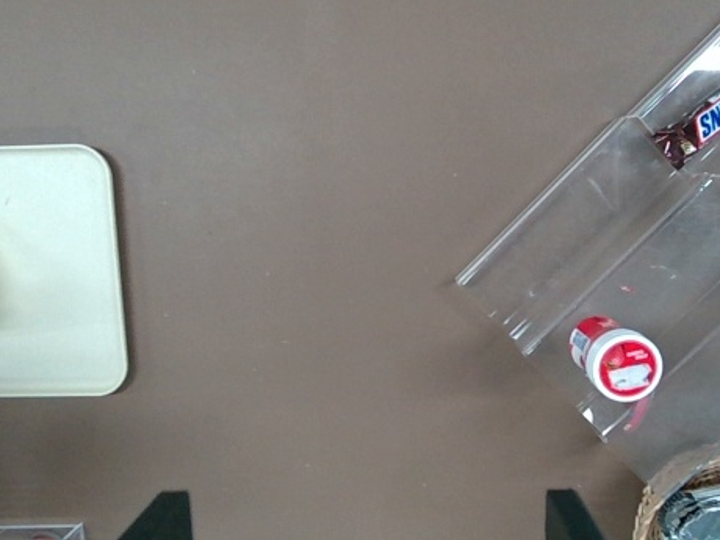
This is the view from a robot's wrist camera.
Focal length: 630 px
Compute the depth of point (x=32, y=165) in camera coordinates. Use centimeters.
Looks like 64.9 centimeters.
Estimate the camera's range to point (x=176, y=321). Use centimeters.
Roughly 65.3 centimeters from the viewpoint.
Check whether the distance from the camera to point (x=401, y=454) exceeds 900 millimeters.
no
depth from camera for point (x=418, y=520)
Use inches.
Somewhere near 25.7 inches.
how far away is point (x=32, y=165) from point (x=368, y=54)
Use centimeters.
35.0 centimeters
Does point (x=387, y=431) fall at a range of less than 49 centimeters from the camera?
no
